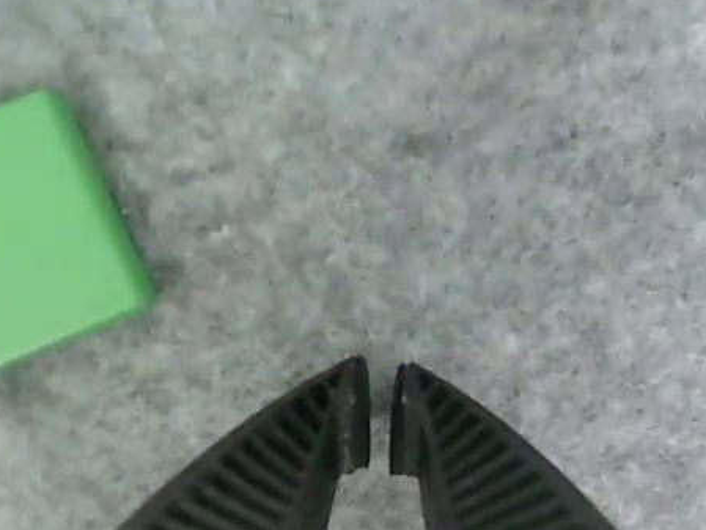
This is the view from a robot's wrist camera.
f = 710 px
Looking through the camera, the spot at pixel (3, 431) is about 122 millimeters away.
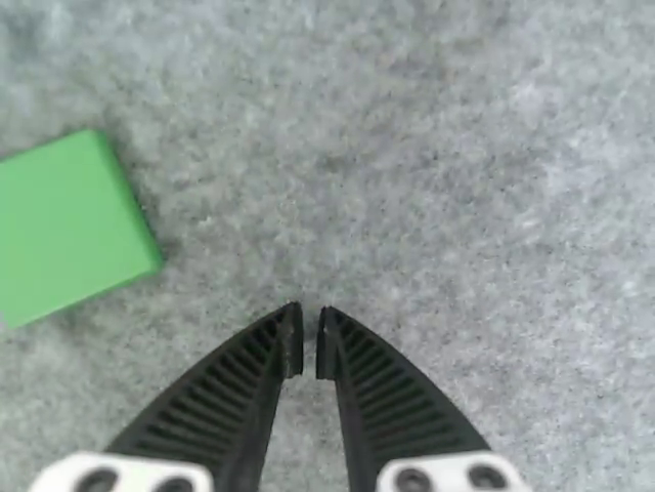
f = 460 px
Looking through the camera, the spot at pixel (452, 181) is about 124 millimeters away.
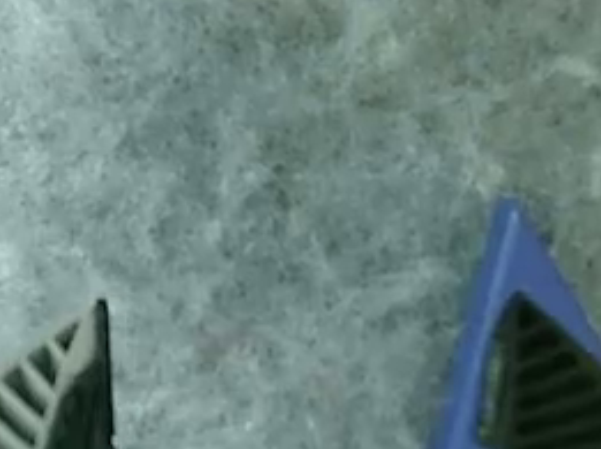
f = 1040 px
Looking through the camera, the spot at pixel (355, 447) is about 153 millimeters away.
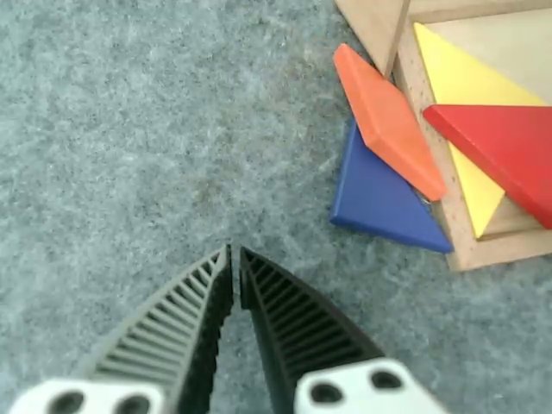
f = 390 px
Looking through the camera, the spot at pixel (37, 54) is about 149 millimeters away.
